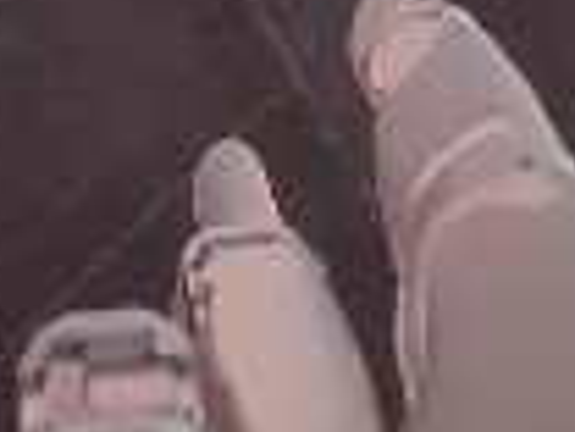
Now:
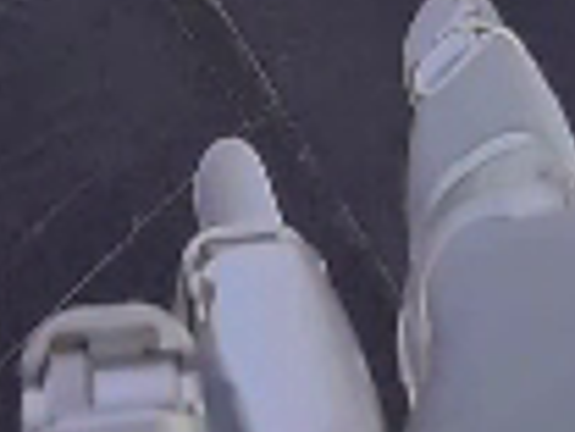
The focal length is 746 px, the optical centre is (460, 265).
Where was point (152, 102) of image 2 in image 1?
[177, 77]
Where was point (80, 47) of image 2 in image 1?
[107, 22]
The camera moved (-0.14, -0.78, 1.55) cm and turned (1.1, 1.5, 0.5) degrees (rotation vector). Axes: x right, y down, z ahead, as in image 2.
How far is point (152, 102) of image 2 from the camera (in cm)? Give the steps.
Match in image 1: (177, 77)
Lens distortion: too large to triangulate
Depth ≈ 81.8 cm
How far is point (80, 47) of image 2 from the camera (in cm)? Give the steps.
Match in image 1: (107, 22)
Lens distortion: too large to triangulate
Depth ≈ 75.7 cm
